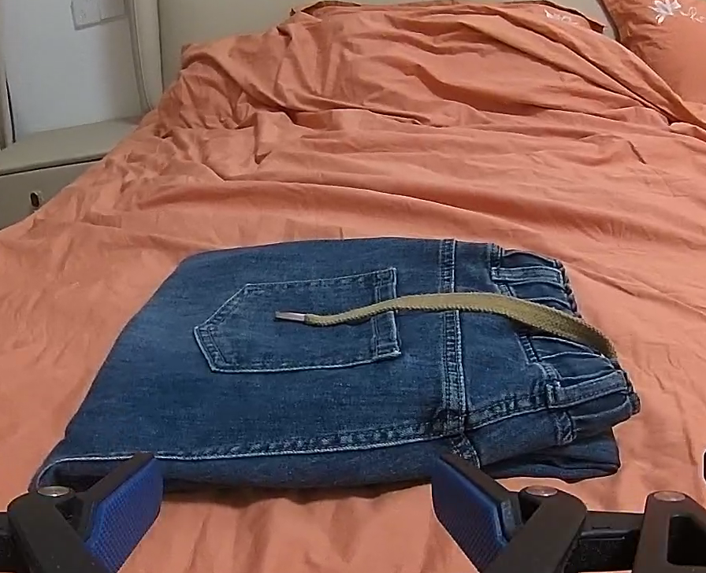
The surface at (14, 102) is how far from the camera, in m? No need to be exact. Leave out the unit.
Answer:
1.48
Tell me how far into the scene the surface at (630, 133) sits, measured from the camera. Measure in m. No need to be exact. Leave out the unit.
Answer:
0.89
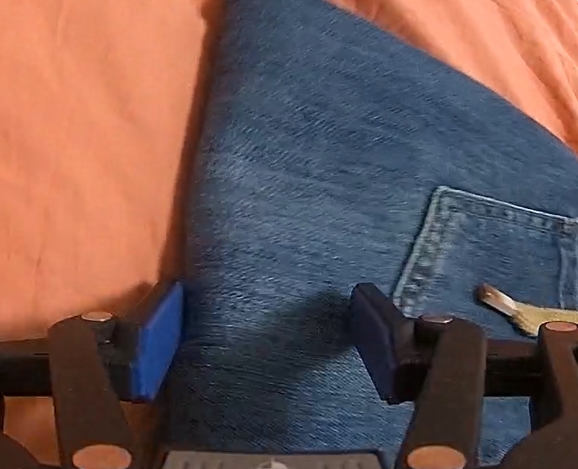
The surface at (444, 447) is how far from the camera, in m? No need to be exact. Leave out the unit.
Answer:
0.07
Tell me how far into the scene the surface at (298, 154) sits, measured from the camera. Measure in m. No need to be exact. Leave out the unit.
Answer:
0.18
